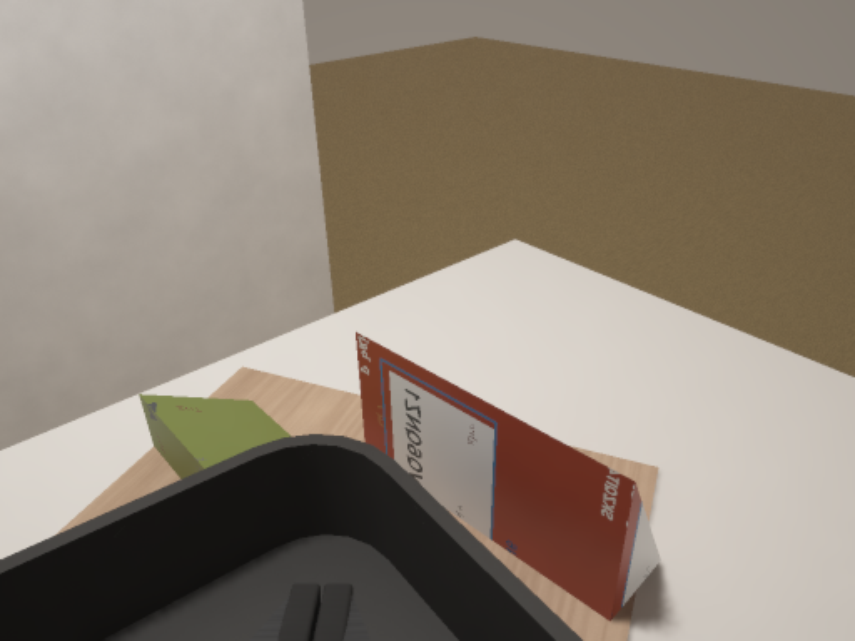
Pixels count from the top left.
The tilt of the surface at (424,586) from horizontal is 89°.
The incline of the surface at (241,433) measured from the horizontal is 30°.
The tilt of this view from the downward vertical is 59°.
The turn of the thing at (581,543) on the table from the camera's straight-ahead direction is 45°.
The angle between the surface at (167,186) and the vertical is 0°.
